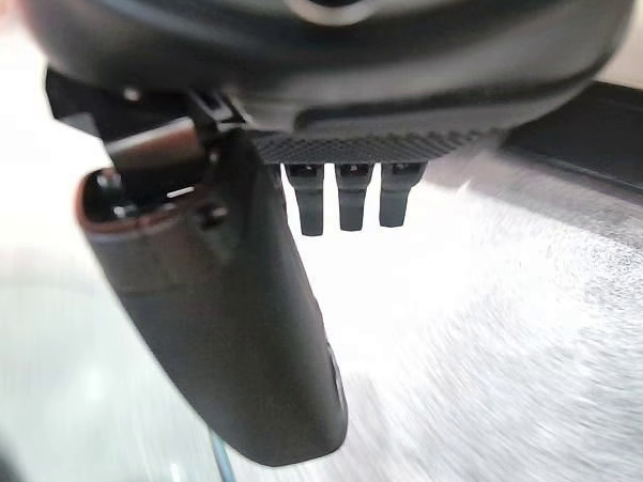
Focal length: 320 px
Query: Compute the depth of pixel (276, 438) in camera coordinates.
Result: 9.1 cm
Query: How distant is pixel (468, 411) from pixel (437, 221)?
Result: 35.9 cm
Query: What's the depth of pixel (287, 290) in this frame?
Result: 7.6 cm
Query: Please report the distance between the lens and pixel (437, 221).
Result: 66.3 cm
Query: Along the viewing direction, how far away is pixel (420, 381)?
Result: 47.0 cm
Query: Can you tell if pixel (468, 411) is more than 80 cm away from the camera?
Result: No
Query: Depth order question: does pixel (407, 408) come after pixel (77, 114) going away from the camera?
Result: Yes
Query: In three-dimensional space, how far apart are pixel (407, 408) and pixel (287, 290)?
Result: 45.6 cm
